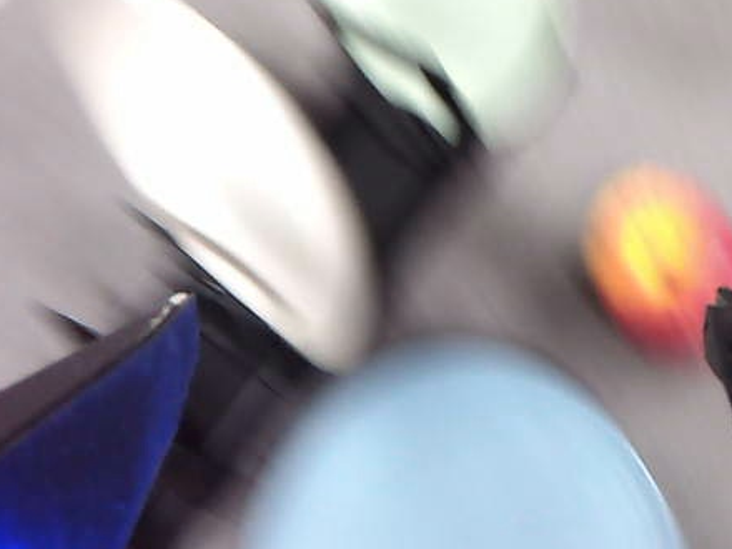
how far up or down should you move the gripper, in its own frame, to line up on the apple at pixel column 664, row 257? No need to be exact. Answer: down: 84 mm
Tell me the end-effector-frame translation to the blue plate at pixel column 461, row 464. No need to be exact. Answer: right: 2 mm; down: 202 mm; forward: 188 mm
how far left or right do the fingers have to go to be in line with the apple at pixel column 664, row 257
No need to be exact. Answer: right: 92 mm
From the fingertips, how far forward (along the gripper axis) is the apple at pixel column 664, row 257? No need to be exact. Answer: 185 mm
